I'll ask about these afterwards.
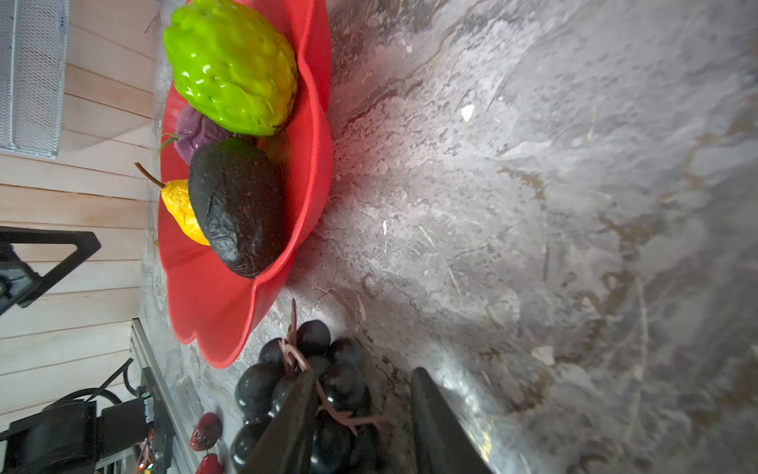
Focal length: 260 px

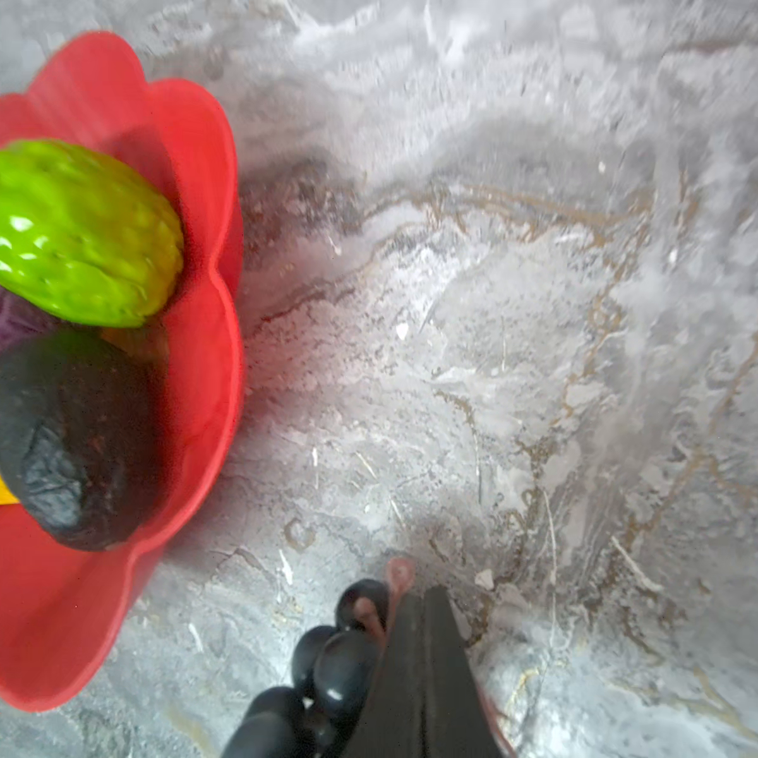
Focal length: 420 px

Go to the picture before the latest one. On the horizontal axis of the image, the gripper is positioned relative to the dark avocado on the right.
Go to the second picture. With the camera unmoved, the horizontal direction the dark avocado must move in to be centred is right.
